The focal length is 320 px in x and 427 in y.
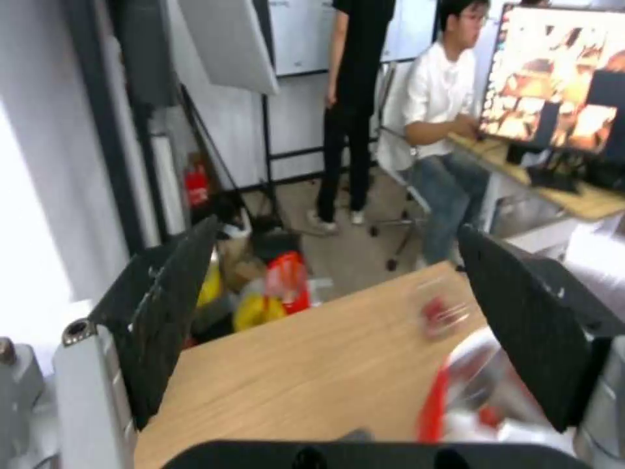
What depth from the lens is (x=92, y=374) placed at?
0.068 m

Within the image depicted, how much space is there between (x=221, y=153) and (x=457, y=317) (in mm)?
2439

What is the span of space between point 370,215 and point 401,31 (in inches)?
51.68

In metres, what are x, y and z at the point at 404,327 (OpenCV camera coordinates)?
(0.217, 0.162, 0.739)

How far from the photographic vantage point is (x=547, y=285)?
0.277ft

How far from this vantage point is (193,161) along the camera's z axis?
266.3 cm

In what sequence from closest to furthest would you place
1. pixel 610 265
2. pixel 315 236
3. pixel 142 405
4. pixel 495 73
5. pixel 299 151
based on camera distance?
pixel 142 405
pixel 610 265
pixel 495 73
pixel 315 236
pixel 299 151

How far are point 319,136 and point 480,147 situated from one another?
184.2 centimetres

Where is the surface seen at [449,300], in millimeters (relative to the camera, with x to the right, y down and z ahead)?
(351, 125, 803)

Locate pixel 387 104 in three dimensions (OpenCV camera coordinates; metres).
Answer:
(0.509, -0.662, 2.137)

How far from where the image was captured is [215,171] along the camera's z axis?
2639 millimetres

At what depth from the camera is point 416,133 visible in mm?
1818

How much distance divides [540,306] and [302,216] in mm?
2586

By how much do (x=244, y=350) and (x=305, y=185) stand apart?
244.7cm

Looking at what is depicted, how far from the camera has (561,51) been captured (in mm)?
1055

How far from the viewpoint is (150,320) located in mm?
86

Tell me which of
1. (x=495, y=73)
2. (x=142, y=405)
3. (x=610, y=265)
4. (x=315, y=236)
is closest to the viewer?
(x=142, y=405)

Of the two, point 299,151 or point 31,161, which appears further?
point 299,151

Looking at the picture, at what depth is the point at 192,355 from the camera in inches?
26.39

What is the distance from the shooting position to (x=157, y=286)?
90 mm

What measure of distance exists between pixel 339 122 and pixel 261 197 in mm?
973

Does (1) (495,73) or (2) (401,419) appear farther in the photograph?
(1) (495,73)
